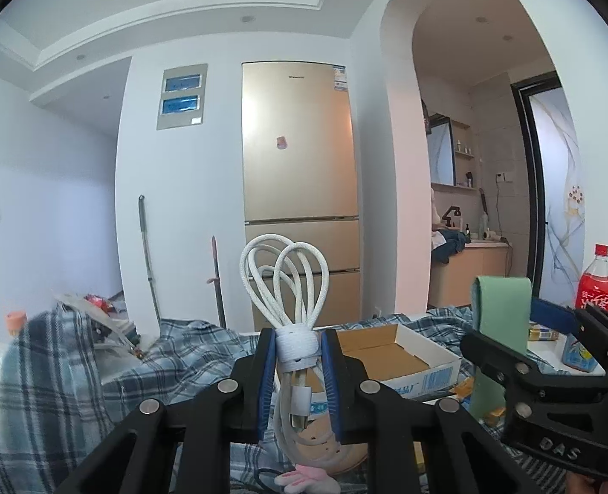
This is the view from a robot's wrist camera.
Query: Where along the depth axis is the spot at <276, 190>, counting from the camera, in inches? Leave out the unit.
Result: 44.6
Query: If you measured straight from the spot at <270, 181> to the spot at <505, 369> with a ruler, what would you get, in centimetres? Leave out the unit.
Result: 112.0
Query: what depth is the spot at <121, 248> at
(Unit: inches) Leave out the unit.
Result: 57.8
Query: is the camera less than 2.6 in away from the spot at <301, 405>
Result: No.
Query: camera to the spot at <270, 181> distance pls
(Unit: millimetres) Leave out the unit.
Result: 1124
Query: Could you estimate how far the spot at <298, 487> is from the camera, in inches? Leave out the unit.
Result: 5.3
